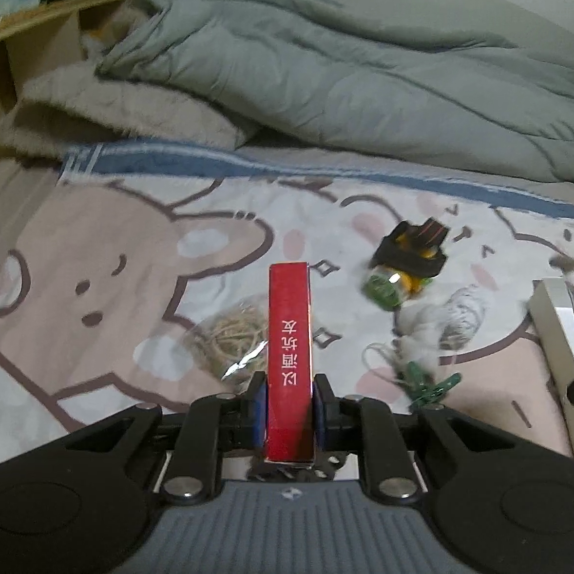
(1) What's the slim red box @ 288,330's width, in centimetres? Number only.
Solution: 1.7
(2) Which one is closer up, the fluffy beige pillow @ 111,111 or the crumpled grey duvet @ 340,77?
Solution: fluffy beige pillow
(3) Depth of the small green-filled plastic pouch @ 389,286 from the viewer, in centimetres? Number only.
Solution: 38.0
(4) Between the slim red box @ 288,330 and the cartoon-bear blanket @ 96,258, what's closest to the camera?
Solution: slim red box
